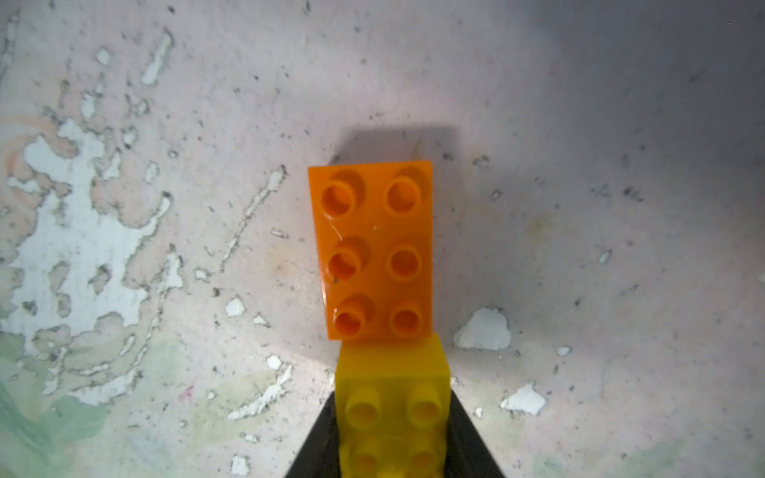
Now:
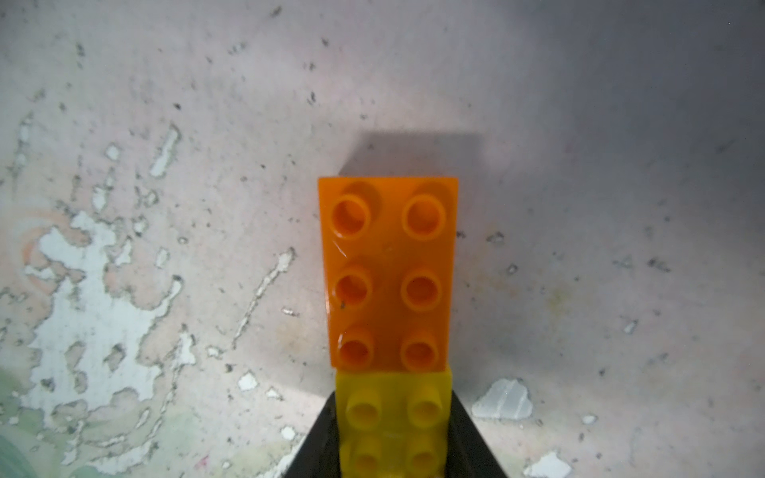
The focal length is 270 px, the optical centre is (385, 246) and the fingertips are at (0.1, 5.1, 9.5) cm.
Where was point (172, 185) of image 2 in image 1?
[164, 94]
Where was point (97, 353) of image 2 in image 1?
[81, 274]
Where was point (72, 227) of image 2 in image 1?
[59, 136]
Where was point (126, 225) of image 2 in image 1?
[115, 136]
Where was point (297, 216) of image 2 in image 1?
[289, 132]
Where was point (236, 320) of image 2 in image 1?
[225, 240]
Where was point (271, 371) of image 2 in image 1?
[258, 296]
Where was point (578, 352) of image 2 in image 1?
[555, 282]
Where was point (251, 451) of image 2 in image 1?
[236, 381]
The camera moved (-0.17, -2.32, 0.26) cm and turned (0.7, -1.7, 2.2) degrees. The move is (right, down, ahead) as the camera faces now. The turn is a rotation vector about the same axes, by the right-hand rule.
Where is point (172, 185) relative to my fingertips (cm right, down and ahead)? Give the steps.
In image 1: (164, 94)
Lens distortion: small
With the camera's turn undone = (164, 94) rotated by (-0.7, 1.7, -2.2) degrees = (173, 110)
Shift in y = 110 - 185 = -75 px
Pixels from centre = 110 - 246 = -136 px
Depth = (focal length * move down - pixels from centre * move ahead) / shift = (270 * (-2.32) - (-136) * 0.26) / (-75) = (-626.4 - (-35.36)) / (-75) = -591.04 / (-75) = 7.9 cm
Right of the camera = (x - centre x) * depth / focal length = (172 - 385) * 7.9 / 270 = -6.2 cm
Down from the camera = (y - centre y) * depth / focal length = (185 - 246) * 7.9 / 270 = -1.8 cm
Offset = (right, down, depth) - fingertips = (-6.2, -1.8, 7.9) - (0.1, 5.1, 9.5) = (-6.3, -6.9, -1.6) cm
Would the fingertips close on that exact spot? no
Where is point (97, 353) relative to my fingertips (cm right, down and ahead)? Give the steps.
In image 1: (81, 274)
Lens distortion: small
With the camera's turn undone = (81, 274) rotated by (-0.7, 1.7, -2.2) degrees = (99, 288)
Shift in y = 288 - 353 = -65 px
Pixels from centre = 288 - 246 = 42 px
Depth = (focal length * move down - pixels from centre * move ahead) / shift = (270 * (-2.32) - 42 * 0.26) / (-65) = (-626.4 - 10.92) / (-65) = -637.32 / (-65) = 9.8 cm
Right of the camera: about -10.6 cm
Down from the camera: about 3.6 cm
Offset = (right, down, depth) - fingertips = (-10.6, 3.6, 9.8) - (0.1, 5.1, 9.5) = (-10.7, -1.5, 0.3) cm
Would the fingertips close on that exact spot? no
